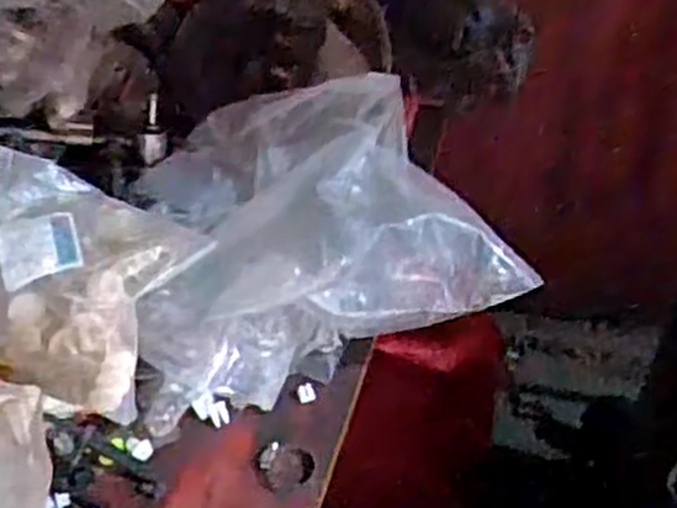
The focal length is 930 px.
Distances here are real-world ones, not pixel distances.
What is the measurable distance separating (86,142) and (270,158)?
0.148 metres

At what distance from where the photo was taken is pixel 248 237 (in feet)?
2.099

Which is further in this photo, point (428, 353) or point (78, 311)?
point (428, 353)

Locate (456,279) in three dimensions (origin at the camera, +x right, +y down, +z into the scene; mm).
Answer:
(78, 17, 618)

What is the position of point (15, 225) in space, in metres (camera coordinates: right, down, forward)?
(-0.212, -0.019, 0.607)

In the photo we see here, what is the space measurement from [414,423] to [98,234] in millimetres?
674

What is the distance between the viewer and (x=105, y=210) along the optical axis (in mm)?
626

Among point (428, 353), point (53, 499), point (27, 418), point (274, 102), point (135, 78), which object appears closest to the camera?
point (27, 418)

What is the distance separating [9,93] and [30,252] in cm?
14.9

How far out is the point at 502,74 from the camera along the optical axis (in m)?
0.895

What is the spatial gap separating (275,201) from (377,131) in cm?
8.9

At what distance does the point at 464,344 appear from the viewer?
1.141 m

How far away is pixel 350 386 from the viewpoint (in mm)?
655

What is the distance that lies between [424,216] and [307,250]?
82 mm

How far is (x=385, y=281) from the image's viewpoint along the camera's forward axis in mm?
611

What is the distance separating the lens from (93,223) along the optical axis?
0.617m

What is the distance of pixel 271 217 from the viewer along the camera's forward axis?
0.639 meters

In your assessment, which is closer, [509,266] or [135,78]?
[509,266]

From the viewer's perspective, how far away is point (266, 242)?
0.637 m

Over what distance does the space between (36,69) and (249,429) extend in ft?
0.996

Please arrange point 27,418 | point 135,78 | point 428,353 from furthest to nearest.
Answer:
point 428,353 > point 135,78 > point 27,418

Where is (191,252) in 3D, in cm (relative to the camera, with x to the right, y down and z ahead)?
(-9.7, -0.1, 61.4)

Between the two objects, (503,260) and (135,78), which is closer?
(503,260)
